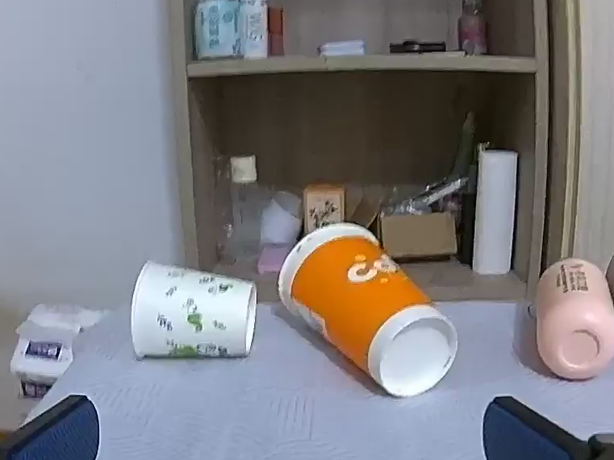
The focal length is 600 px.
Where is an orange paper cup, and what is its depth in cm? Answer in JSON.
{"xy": [337, 282], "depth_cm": 42.7}
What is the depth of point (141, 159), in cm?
116.4
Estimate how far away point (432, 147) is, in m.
1.05
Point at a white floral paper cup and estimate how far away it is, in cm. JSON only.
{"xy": [185, 311], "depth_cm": 42.2}
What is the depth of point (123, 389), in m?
0.40
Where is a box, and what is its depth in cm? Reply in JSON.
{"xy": [404, 234], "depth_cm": 92.4}
